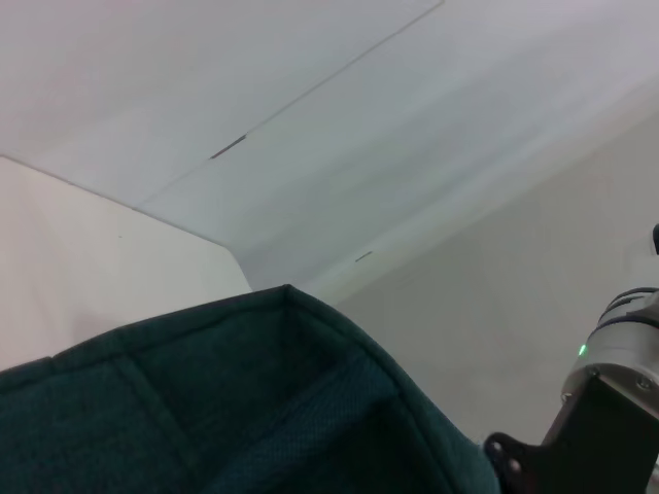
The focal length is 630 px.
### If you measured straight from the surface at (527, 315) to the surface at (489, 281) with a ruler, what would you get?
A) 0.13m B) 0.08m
A

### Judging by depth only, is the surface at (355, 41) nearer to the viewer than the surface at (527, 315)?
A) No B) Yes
B

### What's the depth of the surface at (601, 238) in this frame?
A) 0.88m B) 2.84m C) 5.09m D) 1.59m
D

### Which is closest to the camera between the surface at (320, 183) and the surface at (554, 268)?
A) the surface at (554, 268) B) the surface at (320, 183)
B

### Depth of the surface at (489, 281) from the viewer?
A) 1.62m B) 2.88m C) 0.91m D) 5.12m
A

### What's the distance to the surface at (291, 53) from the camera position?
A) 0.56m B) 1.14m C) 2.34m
A

